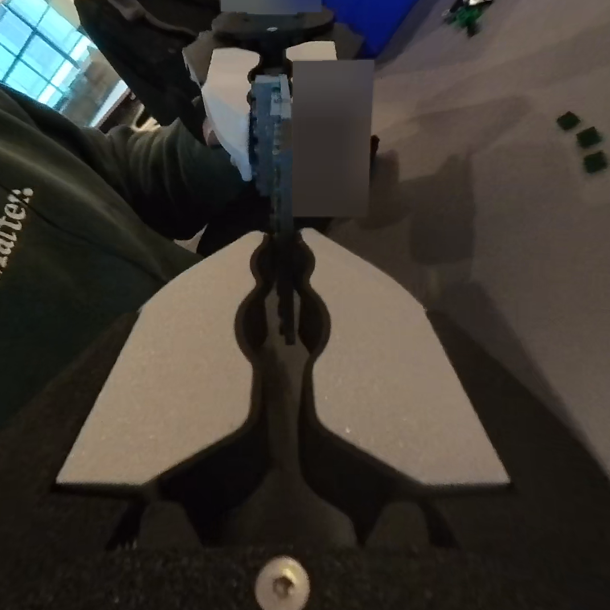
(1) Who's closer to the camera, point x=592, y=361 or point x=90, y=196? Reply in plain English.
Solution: Point x=592, y=361 is nearer the lens.
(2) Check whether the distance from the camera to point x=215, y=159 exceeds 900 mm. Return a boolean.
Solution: false
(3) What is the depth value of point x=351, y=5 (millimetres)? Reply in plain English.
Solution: Its depth is about 397 mm.
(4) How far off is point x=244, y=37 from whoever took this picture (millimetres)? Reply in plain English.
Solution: 241 mm.
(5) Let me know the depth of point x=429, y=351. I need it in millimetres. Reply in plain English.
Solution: The camera is 88 mm from point x=429, y=351.
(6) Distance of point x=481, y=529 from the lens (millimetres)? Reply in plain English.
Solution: 62 mm, roughly.
